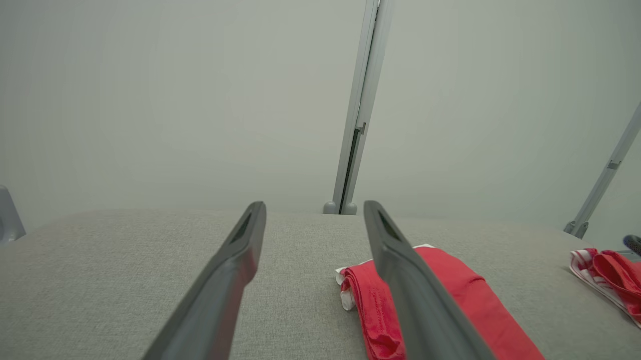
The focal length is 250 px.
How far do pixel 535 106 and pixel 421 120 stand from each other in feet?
1.300

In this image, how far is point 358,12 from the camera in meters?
0.600

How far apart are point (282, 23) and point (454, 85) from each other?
1.672ft

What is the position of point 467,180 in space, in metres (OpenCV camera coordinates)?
(0.513, -0.037, 0.847)

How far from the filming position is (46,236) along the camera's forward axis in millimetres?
320

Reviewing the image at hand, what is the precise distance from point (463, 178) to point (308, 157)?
0.546 m

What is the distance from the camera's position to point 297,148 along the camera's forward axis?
0.720 meters

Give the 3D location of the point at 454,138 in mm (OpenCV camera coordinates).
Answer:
(428, -168, 775)

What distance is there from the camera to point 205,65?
1.957ft

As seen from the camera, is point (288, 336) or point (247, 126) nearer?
point (288, 336)

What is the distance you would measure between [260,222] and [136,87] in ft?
2.340

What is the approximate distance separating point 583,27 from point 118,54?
1.286 metres

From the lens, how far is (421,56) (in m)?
0.662

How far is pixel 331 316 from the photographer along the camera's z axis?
0.249 metres

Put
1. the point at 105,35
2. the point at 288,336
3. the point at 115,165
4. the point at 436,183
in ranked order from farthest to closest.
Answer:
the point at 436,183, the point at 115,165, the point at 105,35, the point at 288,336

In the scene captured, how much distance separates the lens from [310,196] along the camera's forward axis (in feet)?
2.600

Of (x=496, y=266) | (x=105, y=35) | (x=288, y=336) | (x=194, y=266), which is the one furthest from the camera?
(x=105, y=35)

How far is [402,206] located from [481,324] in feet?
2.153

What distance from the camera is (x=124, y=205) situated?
707 millimetres

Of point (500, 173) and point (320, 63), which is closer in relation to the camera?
point (320, 63)

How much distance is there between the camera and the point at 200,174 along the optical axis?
707 mm

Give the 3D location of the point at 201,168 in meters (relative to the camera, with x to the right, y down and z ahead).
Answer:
(-0.343, -0.065, 0.701)
